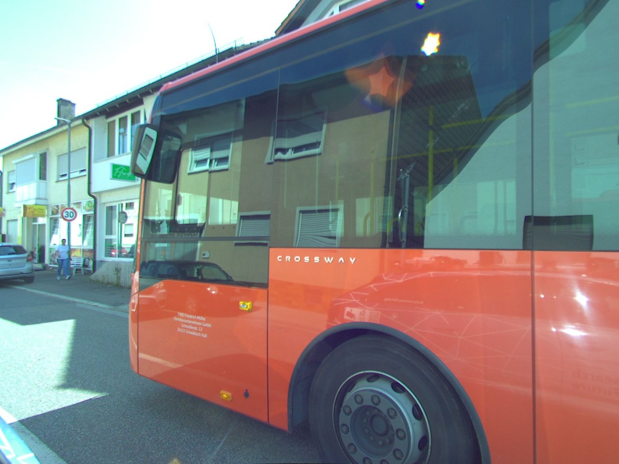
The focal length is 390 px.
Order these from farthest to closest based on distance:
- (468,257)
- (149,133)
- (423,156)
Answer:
(149,133), (423,156), (468,257)

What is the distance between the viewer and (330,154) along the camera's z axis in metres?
3.05

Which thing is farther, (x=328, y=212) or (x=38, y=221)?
(x=38, y=221)

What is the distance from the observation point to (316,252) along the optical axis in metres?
2.34

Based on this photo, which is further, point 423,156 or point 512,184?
point 423,156

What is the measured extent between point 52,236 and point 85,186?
14.9ft

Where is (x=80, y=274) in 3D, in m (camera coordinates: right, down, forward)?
(-10.33, 1.86, 17.15)

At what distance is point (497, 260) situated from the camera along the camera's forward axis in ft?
5.57

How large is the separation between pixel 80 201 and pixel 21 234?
7123mm

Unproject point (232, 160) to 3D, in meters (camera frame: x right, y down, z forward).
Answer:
(-0.82, -0.74, 4.10)

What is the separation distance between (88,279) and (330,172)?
1575 centimetres

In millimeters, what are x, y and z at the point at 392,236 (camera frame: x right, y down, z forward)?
(435, 21, 2020)

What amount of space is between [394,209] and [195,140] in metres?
2.36

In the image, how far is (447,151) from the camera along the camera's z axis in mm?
1935

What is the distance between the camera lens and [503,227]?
1.77 m

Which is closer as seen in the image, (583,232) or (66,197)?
(583,232)

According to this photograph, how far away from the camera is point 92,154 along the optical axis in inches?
625

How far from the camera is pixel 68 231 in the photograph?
17.7 meters

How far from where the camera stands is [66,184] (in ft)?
59.6

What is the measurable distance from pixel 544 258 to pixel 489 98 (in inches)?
28.8

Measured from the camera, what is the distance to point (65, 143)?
721 inches

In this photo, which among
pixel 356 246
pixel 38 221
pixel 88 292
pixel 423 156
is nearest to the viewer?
pixel 423 156

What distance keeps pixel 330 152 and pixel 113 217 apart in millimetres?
15958
